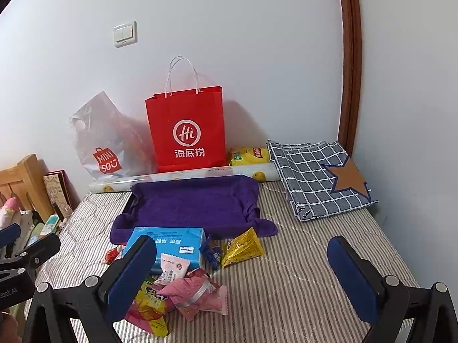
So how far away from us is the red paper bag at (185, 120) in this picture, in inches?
22.1 in

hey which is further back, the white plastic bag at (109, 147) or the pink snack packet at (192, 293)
The white plastic bag

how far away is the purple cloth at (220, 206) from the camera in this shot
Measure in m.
0.531 m

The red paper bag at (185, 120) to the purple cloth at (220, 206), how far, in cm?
26.5 cm

